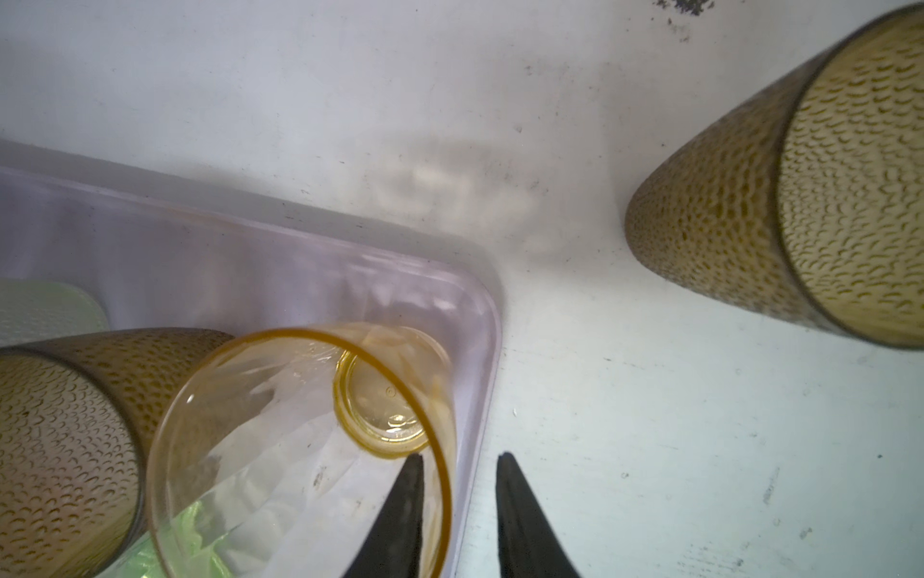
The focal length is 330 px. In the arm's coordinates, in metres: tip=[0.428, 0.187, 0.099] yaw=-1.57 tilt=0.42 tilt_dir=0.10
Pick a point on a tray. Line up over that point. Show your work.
Tray: at (171, 263)
Going straight down, the gripper lands at: (457, 468)
Offset right in the picture ≈ -0.152 m
Offset up in the picture ≈ 0.057 m
Picture right, in the arm's axes = (cos(yaw), sin(yaw)) = (cos(-1.57), sin(-1.57)) = (0.001, -1.000)
Picture up, in the arm's axes = (-sin(yaw), cos(yaw)) = (1.000, 0.001)
Move = offset right · picture right + offset up · picture up = -0.152 · (0.001, -1.000) + 0.057 · (1.000, 0.001) = (0.057, 0.152) m
Goal = tip + move = (0.428, 0.187) + (0.057, 0.152) = (0.485, 0.339) m
Length of the move = √(0.057² + 0.152²) = 0.162 m
Lined up before moving (within 0.02 m)? 0.162 ≥ 0.02, so no
